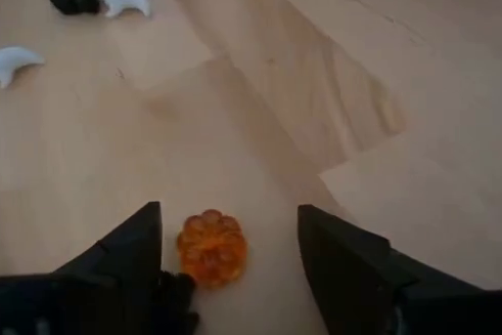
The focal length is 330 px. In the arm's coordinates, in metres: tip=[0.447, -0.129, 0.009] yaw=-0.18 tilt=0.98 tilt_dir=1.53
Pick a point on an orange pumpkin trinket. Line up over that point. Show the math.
Orange pumpkin trinket: pixel (213, 248)
Going straight down, the gripper lands at: (249, 232)
Offset right in the picture ≈ -0.011 m
Offset up in the picture ≈ -0.008 m
Picture right, in the arm's axes = (cos(yaw), sin(yaw)) = (cos(-0.18), sin(-0.18)) = (0.984, -0.179)
Picture up, in the arm's axes = (-sin(yaw), cos(yaw)) = (0.179, 0.984)
Move = offset right * picture right + offset up * picture up = -0.011 * (0.984, -0.179) + (-0.008) * (0.179, 0.984) = (-0.012, -0.006) m
New position = tip + move = (0.447, -0.129) + (-0.012, -0.006) = (0.435, -0.135) m
Length of the move = sqrt((-0.012)^2 + (-0.006)^2) = 0.013 m
Lined up to begin with (within 0.02 m)? 0.013 < 0.02, so yes
